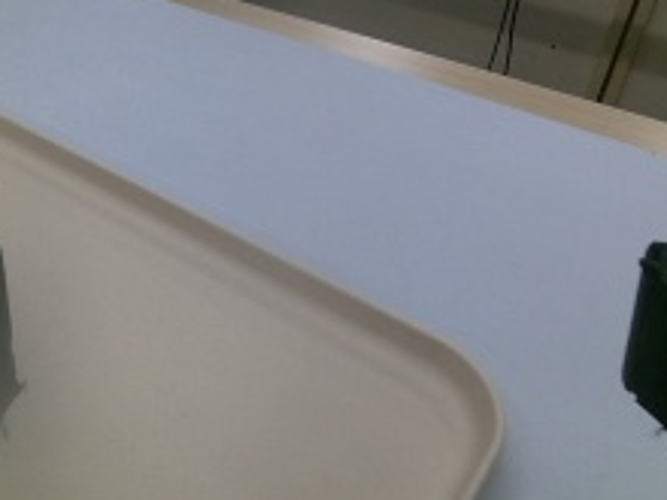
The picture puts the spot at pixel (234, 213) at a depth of 30.8 cm.
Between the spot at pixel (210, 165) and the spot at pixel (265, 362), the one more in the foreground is the spot at pixel (265, 362).
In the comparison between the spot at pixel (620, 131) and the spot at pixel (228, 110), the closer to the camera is the spot at pixel (228, 110).
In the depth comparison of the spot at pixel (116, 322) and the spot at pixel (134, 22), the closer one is the spot at pixel (116, 322).
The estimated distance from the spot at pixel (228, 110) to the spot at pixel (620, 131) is 26.6 cm.
